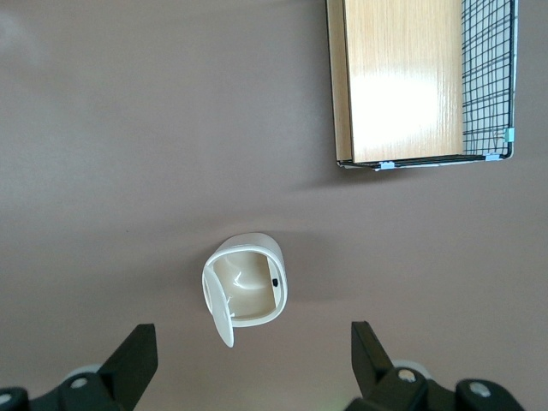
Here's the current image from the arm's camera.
Let me check the distance from the trash can @ (257, 287) to the surface at (116, 297). 29.5 cm
How far into the scene is the surface at (32, 70), counting from the camera? 61.4 cm
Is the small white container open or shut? Open
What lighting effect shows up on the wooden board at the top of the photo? A bright glare
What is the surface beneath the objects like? Plain, smooth and greyish-brown
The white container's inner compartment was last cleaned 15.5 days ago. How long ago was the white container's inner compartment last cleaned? 15.5 days ago
How far from the camera would you say the trash can @ (257, 287) is? 64.9 cm
